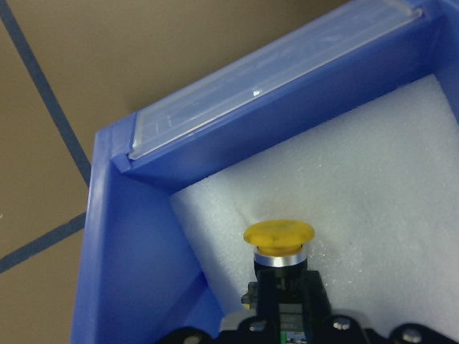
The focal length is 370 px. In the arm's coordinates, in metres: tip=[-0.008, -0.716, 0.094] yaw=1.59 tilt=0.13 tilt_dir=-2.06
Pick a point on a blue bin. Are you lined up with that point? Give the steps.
Blue bin: at (421, 24)
Going straight down, the gripper lands at: (288, 292)
Gap right in the image ≈ 0.062 m
Gap up in the image ≈ 0.122 m
Image right, in the arm's axes = (cos(yaw), sin(yaw)) = (cos(1.59), sin(1.59)) = (-0.019, 1.000)
Image up, in the arm's axes = (-sin(yaw), cos(yaw)) = (-1.000, -0.019)
Move = gap right × image right + gap up × image up = 0.062 × (-0.019, 1.000) + 0.122 × (-1.000, -0.019) = (-0.123, 0.060) m
Goal = tip + move = (-0.008, -0.716) + (-0.123, 0.060) = (-0.131, -0.656) m
Length of the move = √((-0.123)² + 0.060²) = 0.137 m
Lined up (within 0.02 m)? 0.137 ≥ 0.02, so no
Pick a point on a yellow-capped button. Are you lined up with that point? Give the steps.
Yellow-capped button: at (281, 236)
Going straight down, the gripper lands at: (288, 292)
Gap right in the image ≈ -0.005 m
Gap up in the image ≈ 0.018 m
Image right, in the arm's axes = (cos(yaw), sin(yaw)) = (cos(1.59), sin(1.59)) = (-0.019, 1.000)
Image up, in the arm's axes = (-sin(yaw), cos(yaw)) = (-1.000, -0.019)
Move = gap right × image right + gap up × image up = -0.005 × (-0.019, 1.000) + 0.018 × (-1.000, -0.019) = (-0.018, -0.005) m
Goal = tip + move = (-0.008, -0.716) + (-0.018, -0.005) = (-0.026, -0.721) m
Length of the move = √((-0.018)² + (-0.005)²) = 0.019 m
Lined up (within 0.02 m)? 0.019 < 0.02, so yes
